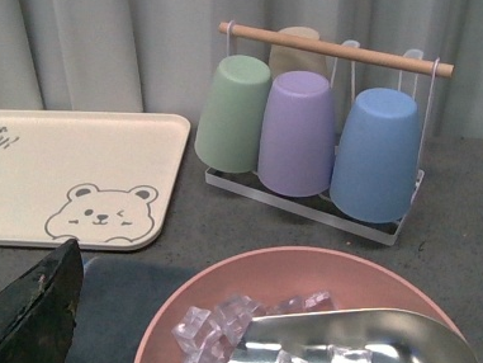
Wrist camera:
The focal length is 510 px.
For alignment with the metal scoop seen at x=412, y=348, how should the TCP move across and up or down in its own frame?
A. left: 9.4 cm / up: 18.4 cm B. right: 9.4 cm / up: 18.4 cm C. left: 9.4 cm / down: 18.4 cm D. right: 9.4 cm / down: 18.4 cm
D
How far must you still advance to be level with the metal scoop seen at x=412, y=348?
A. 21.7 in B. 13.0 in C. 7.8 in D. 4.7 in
D
